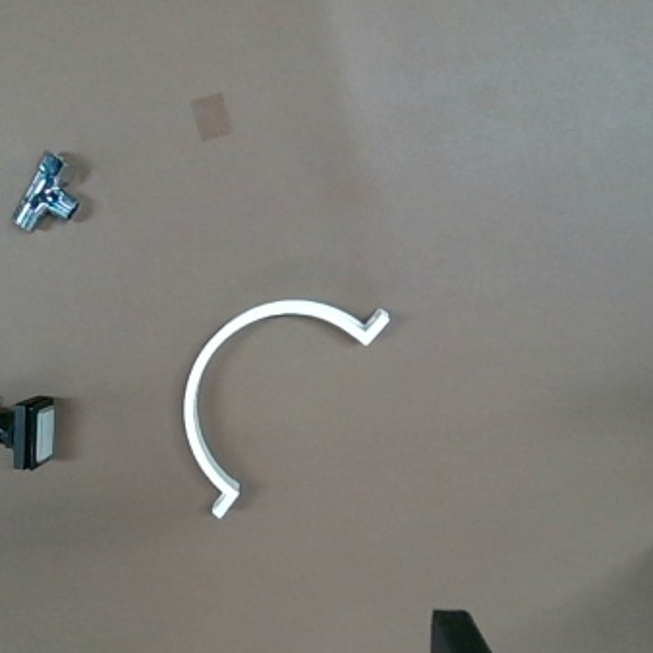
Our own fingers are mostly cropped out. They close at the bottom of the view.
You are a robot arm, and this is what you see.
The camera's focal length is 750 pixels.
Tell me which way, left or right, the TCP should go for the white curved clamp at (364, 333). Right.
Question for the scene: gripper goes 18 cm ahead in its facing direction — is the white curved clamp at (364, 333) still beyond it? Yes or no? Yes.
